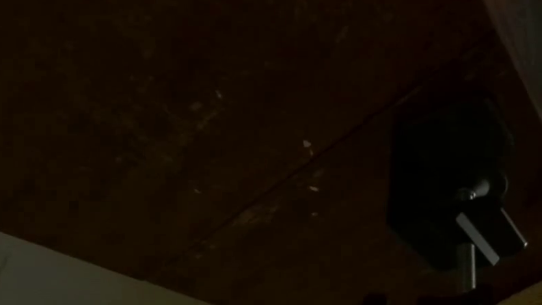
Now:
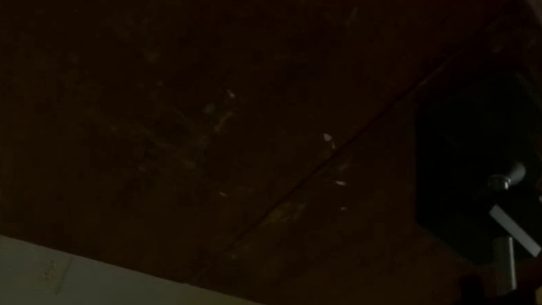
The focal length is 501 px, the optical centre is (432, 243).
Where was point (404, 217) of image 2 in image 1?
[372, 227]
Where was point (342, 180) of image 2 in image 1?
[316, 186]
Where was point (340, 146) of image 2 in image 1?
[318, 152]
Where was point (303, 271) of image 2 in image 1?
[267, 275]
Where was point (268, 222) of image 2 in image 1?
[238, 223]
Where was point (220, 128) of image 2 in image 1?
[203, 127]
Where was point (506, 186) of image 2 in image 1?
[472, 198]
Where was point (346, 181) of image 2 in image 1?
[319, 188]
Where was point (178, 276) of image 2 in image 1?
[138, 273]
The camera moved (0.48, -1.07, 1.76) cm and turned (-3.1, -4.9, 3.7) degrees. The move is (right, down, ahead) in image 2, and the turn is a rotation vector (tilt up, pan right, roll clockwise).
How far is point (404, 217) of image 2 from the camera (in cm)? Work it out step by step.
Same point in image 1: (372, 227)
Lens distortion: small
Corrected for the turn = (372, 227) rotated by (3.1, 4.9, -3.7) degrees = (413, 203)
Parallax in y = 203 - 217 = -14 px
Pixels from centre = 203 - 243 = -40 px
Depth = (focal length * move down - pixels from centre * move ahead) / parallax = (501 * (-1.07) - (-40) * 1.76) / (-14) = (-536.07 - (-70.4)) / (-14) = -465.67 / (-14) = 33.3 cm
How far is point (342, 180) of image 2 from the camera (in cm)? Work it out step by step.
Same point in image 1: (316, 186)
Lens distortion: small
Corrected for the turn = (316, 186) rotated by (3.1, 4.9, -3.7) degrees = (355, 166)
Parallax in y = 166 - 180 = -14 px
Pixels from centre = 166 - 243 = -77 px
Depth = (focal length * move down - pixels from centre * move ahead) / parallax = (501 * (-1.07) - (-77) * 1.76) / (-14) = (-536.07 - (-135.52)) / (-14) = -400.55 / (-14) = 28.6 cm
